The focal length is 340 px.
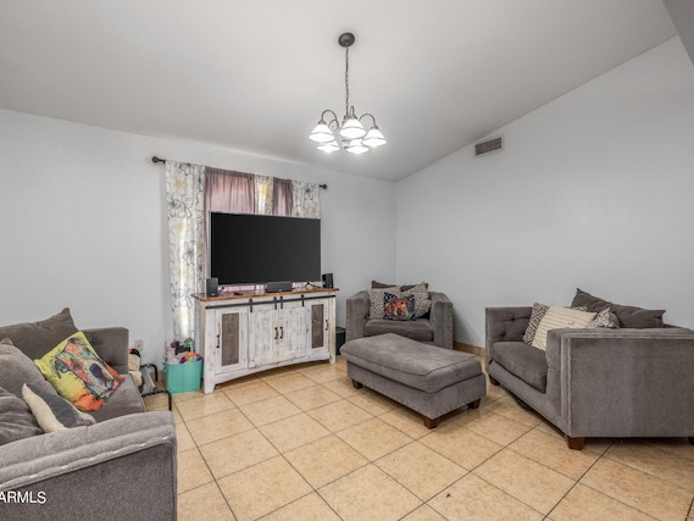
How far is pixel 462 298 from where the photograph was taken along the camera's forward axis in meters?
4.25

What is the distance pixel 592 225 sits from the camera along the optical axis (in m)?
3.07

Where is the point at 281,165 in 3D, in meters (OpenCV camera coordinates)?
(-0.80, -1.15, 4.09)

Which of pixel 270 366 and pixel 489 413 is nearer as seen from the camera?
pixel 489 413

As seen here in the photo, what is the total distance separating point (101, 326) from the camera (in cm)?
307

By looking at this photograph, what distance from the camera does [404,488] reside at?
1.75 m

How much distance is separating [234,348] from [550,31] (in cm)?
361

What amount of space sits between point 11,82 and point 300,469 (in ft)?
10.6

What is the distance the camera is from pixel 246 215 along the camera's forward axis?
11.4 feet

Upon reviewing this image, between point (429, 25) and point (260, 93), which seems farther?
point (260, 93)

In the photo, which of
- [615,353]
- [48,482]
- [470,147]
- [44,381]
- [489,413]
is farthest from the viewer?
[470,147]

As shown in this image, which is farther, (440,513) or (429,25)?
(429,25)

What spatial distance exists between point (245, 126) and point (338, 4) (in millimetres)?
1533

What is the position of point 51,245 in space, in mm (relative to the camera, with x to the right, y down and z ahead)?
(-2472, -122, 2830)

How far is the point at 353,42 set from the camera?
7.61ft

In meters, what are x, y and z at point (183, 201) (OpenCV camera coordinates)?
(-1.63, -0.58, 3.36)

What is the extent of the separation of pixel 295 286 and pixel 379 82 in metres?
2.36

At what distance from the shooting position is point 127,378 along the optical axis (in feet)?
7.20

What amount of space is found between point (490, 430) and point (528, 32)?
2832mm

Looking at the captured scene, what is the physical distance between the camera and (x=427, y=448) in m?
2.13

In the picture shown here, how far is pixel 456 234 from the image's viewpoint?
4313mm

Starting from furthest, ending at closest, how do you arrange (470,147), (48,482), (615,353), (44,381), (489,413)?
(470,147) → (489,413) → (615,353) → (44,381) → (48,482)

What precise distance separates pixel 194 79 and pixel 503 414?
137 inches
